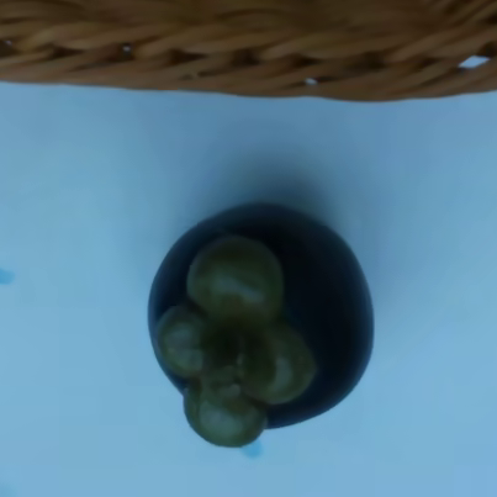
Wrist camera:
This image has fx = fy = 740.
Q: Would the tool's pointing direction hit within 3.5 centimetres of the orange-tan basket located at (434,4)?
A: no
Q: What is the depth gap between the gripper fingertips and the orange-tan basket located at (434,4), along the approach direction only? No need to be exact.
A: 7 centimetres
